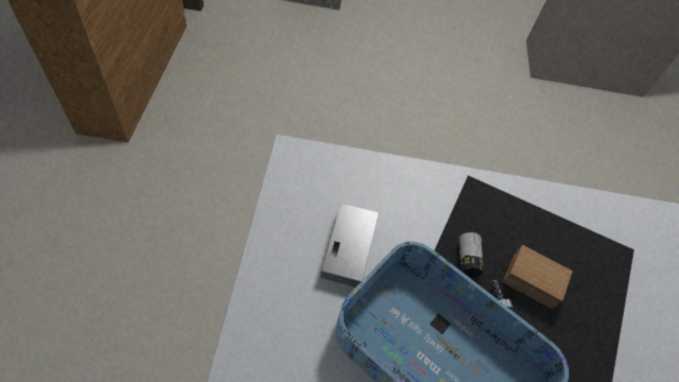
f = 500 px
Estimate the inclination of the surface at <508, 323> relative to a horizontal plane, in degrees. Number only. 90
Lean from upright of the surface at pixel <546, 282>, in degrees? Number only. 90
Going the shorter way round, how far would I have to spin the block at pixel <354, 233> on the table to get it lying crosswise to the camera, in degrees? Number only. 76
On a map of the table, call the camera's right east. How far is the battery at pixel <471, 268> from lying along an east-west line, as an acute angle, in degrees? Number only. 85
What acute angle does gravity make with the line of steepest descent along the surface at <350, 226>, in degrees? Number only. 90
